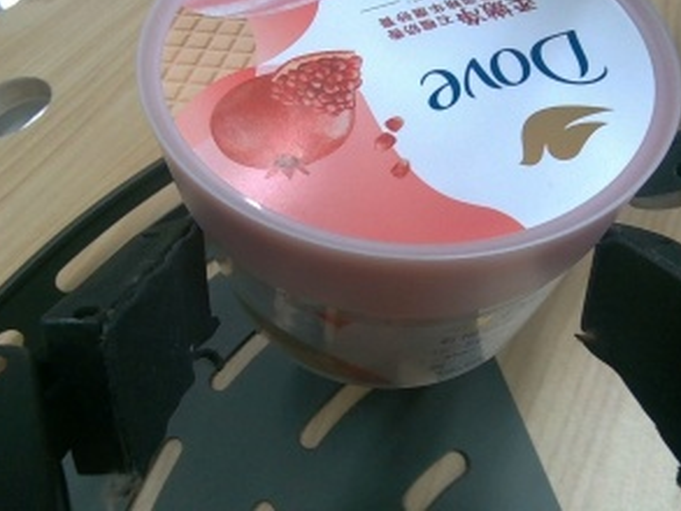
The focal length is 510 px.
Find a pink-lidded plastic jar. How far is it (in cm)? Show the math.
Location: (417, 133)
Opposite edges: (170, 169), (654, 169)
Apparent span = 654 − 170 = 484 px
True span ≈ 6.8 cm
Distance from the camera = focal length × true span ÷ apparent span = 510 × 6.8 ÷ 484 = 7.2 cm
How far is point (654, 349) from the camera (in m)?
0.071
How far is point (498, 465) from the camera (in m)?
0.165
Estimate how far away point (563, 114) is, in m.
0.074
